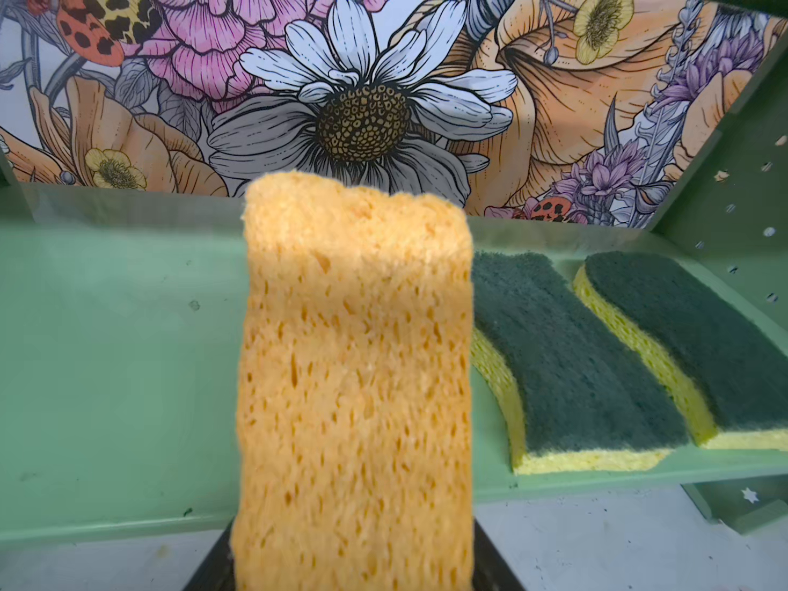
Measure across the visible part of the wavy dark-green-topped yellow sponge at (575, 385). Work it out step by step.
Real span ≈ 10.9 cm
Endpoints: (526, 254), (608, 470)
Span in the image = sqrt((608 - 526)^2 + (470 - 254)^2) = 231 px
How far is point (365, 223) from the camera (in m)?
0.085
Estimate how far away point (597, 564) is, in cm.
24.2
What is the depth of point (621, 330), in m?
0.198
